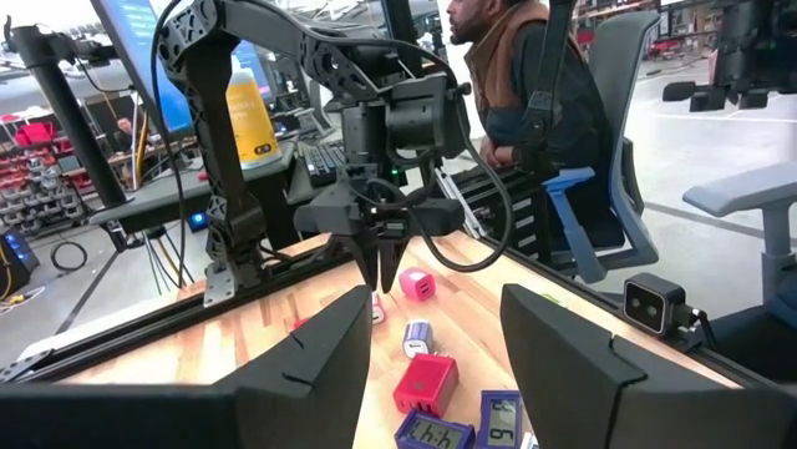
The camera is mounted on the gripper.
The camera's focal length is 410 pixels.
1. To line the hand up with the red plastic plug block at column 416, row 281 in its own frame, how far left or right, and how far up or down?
0.008 meters right, then 0.199 meters down
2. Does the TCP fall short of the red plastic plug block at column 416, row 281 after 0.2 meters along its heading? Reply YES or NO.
YES
